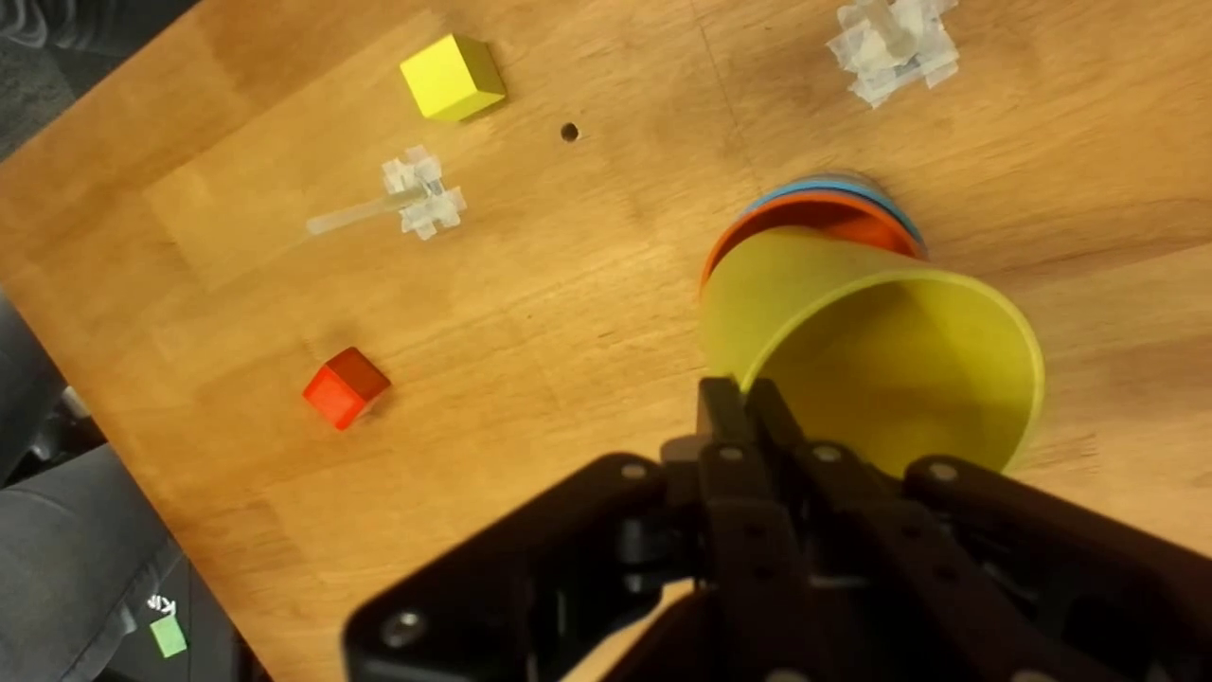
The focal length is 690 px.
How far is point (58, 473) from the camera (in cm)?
65.4
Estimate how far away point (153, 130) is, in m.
0.449
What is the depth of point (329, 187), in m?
0.420
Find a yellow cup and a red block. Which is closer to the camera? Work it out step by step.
Yellow cup: pixel (900, 379), depth ~ 21.8 cm
Red block: pixel (347, 388), depth ~ 44.3 cm
Comparison: 21.8 < 44.3
Closer to the camera: yellow cup
